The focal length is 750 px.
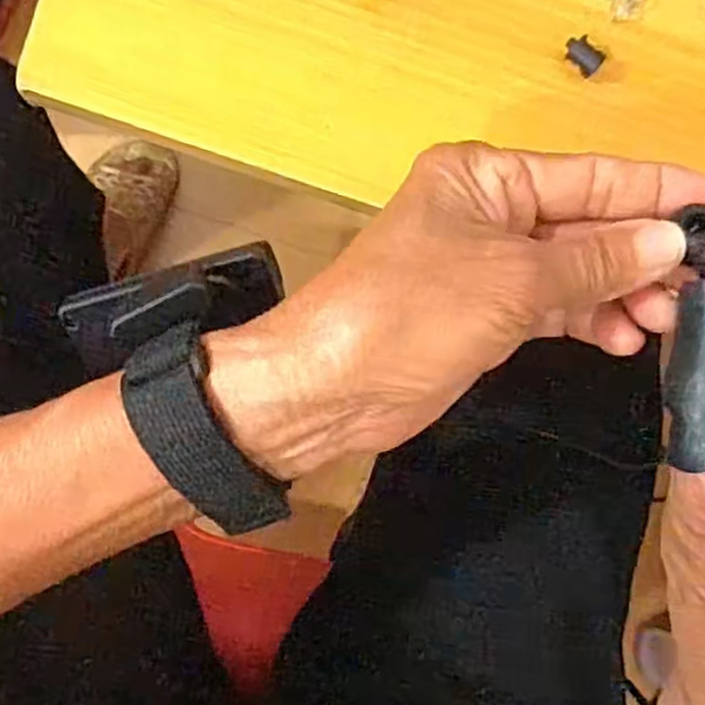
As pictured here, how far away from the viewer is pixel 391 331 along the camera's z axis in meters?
0.194

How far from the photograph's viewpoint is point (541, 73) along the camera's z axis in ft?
0.947

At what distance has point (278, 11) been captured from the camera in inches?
10.91

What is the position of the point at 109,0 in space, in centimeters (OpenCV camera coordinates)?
(-8.6, -12.4, 27.1)

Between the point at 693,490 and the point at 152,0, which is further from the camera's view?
the point at 152,0

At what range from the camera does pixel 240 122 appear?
27.9 centimetres

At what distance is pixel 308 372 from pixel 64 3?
0.560 feet

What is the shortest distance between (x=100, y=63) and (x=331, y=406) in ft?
0.526

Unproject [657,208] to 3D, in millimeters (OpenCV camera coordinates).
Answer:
(91, -43, 228)

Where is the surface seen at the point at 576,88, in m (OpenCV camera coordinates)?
(0.084, -0.099, 0.291)

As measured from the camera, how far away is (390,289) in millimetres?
195

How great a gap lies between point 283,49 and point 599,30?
0.119 meters

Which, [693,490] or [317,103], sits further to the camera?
[317,103]

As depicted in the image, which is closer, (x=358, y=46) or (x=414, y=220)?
(x=414, y=220)

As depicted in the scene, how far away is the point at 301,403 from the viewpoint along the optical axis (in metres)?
0.199

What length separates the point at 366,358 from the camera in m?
0.195

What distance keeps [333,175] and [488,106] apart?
0.064 metres

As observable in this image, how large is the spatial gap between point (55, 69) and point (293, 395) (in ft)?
0.518

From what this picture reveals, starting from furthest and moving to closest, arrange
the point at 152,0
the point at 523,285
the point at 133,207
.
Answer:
the point at 133,207 > the point at 152,0 > the point at 523,285

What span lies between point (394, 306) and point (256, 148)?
117 millimetres

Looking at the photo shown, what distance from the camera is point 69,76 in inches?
10.61

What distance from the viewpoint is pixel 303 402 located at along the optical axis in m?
0.199

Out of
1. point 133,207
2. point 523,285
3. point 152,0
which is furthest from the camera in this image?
point 133,207
